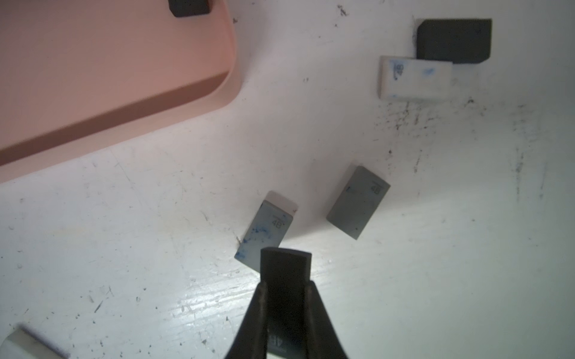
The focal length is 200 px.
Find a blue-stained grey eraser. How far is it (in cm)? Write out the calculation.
Location: (272, 221)
Opposite edges: (248, 266), (279, 208)
Span in pixels = sqrt((279 - 248)**2 + (266 - 208)**2) = 66 px
Physical span ~ 4.7 cm
Depth = focal length * physical span / span in pixels = 200 * 4.7 / 66 = 14.2 cm
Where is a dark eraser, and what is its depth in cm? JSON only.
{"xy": [456, 40], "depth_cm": 13.7}
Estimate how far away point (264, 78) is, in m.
0.15
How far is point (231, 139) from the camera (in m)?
0.15
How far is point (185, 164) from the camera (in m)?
0.15
